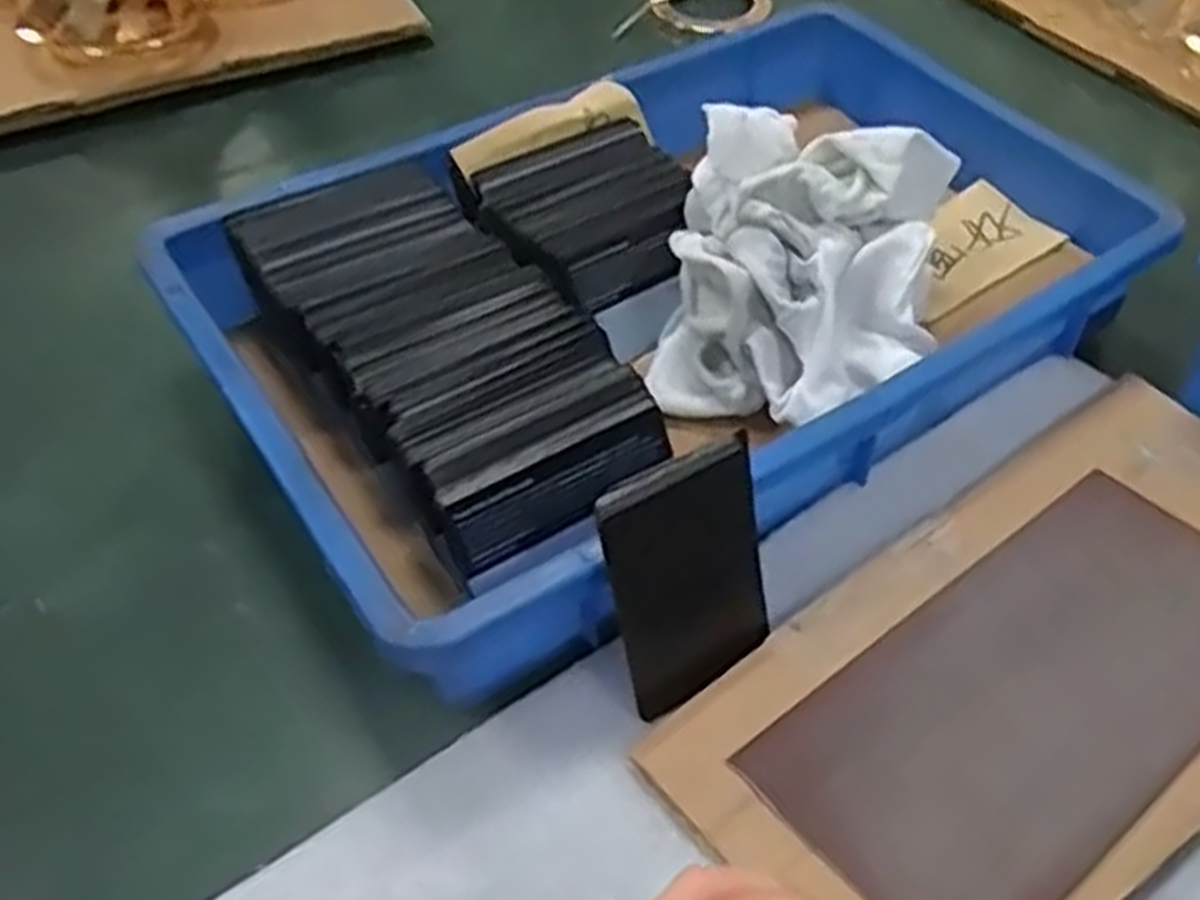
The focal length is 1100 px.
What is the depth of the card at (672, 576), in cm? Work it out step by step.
Opposite edges: (741, 430), (648, 721)
Real size ~ 9.9 cm
Size in pixels = sqrt((741 - 648)**2 + (721 - 430)**2) = 305 px
Depth = focal length * real size / size in pixels = 1100 * 9.9 / 305 = 35.7 cm
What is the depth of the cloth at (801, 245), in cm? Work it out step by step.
Opposite edges: (771, 107), (726, 418)
Real size ~ 13.0 cm
Size in pixels = sqrt((771 - 726)**2 + (418 - 107)**2) = 314 px
Depth = focal length * real size / size in pixels = 1100 * 13.0 / 314 = 45.5 cm
